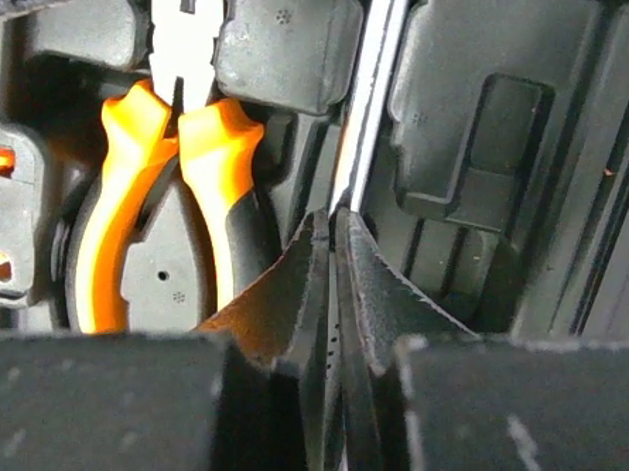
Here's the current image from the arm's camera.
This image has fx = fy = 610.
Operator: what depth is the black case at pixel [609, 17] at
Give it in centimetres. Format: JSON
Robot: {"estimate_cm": 12.5}
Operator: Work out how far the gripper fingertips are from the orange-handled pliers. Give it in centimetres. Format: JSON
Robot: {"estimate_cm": 3.5}
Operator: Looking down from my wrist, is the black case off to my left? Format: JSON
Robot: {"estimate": false}
